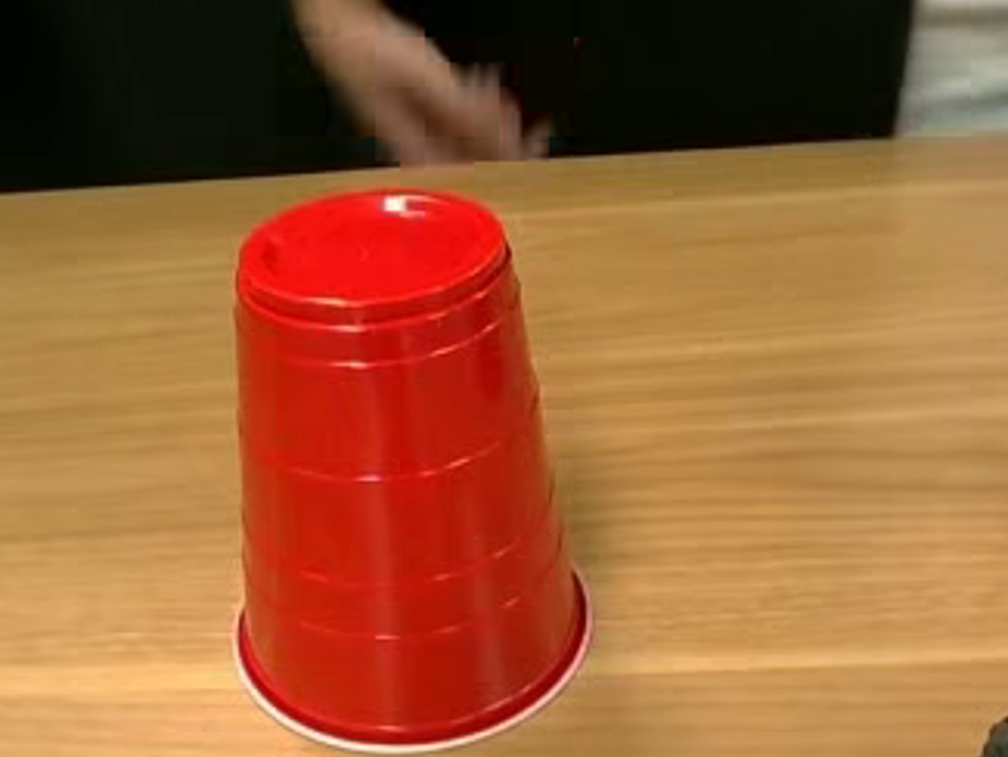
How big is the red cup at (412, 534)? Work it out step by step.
Actual span ≈ 13.4 cm
Endpoints: (412, 193), (412, 749)
Span in the image = 749 - 193 = 556 px
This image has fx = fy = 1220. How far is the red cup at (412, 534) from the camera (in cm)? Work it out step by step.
Distance from the camera = focal length × actual span / span in the image = 1220 × 13.4 / 556 = 29.4 cm
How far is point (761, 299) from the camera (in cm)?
47.0
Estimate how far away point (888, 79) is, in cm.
64.8
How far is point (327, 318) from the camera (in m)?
0.254
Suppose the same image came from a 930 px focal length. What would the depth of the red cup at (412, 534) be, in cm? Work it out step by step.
Distance from the camera = focal length × actual span / span in the image = 930 × 13.4 / 556 = 22.4 cm
